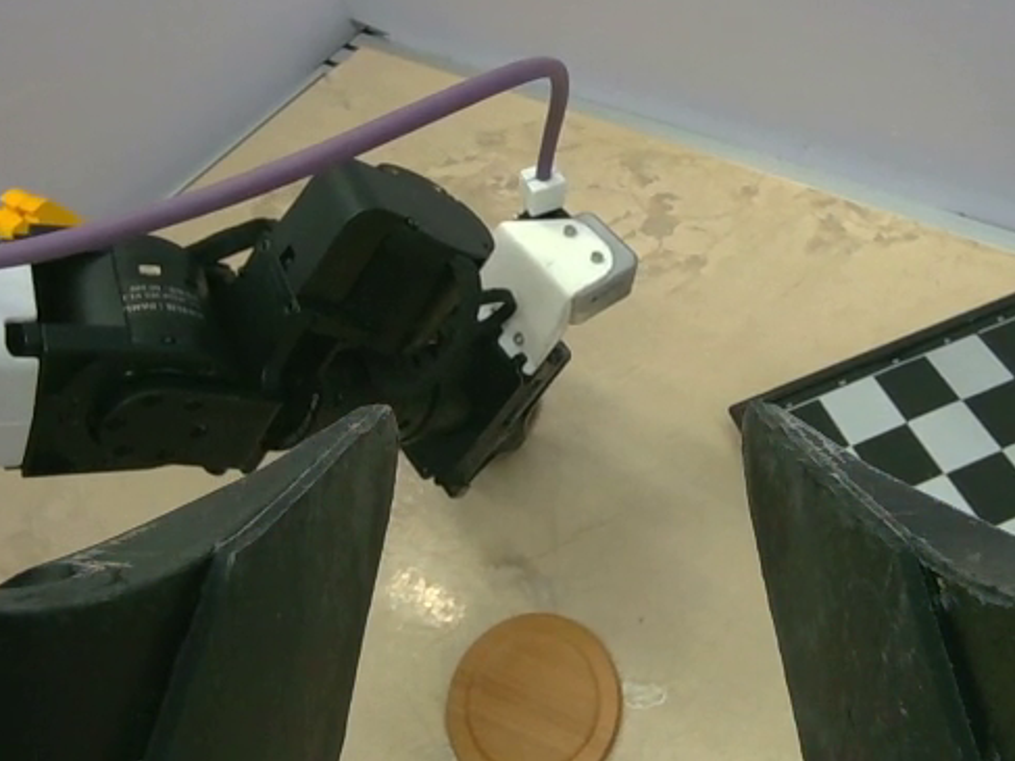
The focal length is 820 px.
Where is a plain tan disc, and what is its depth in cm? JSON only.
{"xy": [536, 691], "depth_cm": 41.8}
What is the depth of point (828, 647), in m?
0.10
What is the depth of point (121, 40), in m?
0.69
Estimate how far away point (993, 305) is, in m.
0.50
